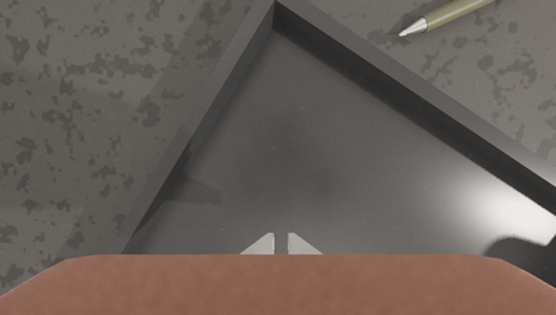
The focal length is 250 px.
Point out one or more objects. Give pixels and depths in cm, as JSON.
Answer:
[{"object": "tray", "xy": [338, 158], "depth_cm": 15.4}]

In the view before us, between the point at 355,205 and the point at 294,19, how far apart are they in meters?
0.112

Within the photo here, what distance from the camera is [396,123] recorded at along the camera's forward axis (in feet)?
0.494

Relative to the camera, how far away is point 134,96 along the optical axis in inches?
6.17

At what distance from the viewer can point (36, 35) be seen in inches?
6.10

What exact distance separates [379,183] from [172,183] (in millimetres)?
125

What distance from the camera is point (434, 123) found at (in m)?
0.147

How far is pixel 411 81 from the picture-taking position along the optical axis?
0.126 meters

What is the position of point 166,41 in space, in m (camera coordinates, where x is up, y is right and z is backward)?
(0.071, -0.068, -0.153)

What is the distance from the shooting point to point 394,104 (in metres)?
0.150

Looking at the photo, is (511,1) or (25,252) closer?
(511,1)

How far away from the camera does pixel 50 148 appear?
0.161 m

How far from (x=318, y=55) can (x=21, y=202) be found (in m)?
0.213

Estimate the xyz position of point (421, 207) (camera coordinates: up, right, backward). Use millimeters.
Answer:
(-31, 88, -155)

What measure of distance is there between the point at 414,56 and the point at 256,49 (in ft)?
0.307

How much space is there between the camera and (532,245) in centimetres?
15.5
